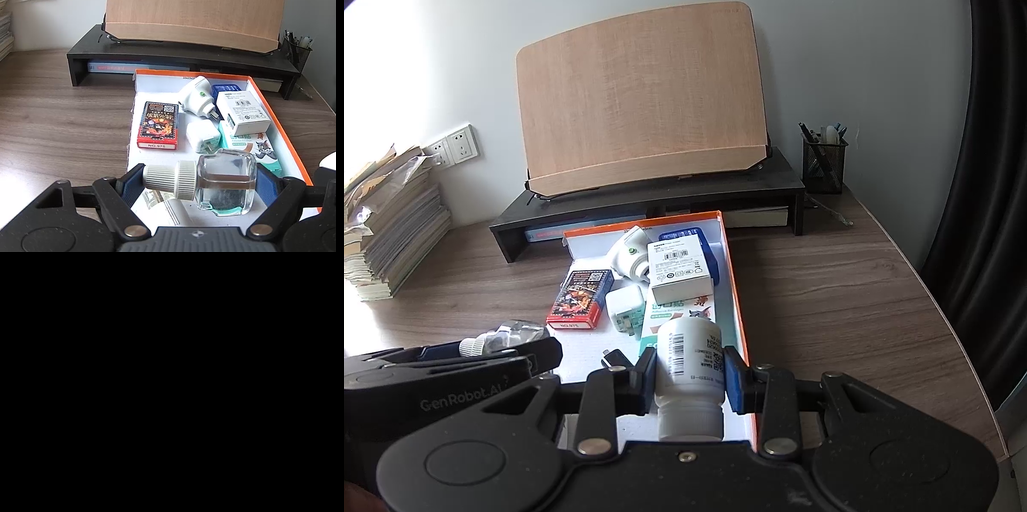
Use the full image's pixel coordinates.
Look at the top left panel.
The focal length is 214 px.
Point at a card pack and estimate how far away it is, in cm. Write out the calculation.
Position in the image: (157, 126)
Edges: (140, 124), (177, 127)
Size in the image = sqrt((177 - 140)^2 + (127 - 124)^2) = 37 px
Physical size: about 5.6 cm
Distance = focal length * physical size / size in the image = 214 * 5.6 / 37 = 32.4 cm
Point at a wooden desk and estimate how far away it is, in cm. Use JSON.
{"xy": [43, 117], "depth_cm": 30.8}
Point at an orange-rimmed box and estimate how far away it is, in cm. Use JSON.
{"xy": [284, 140], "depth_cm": 30.1}
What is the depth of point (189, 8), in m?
0.398
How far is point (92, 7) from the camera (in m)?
0.471
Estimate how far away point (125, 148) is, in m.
0.298
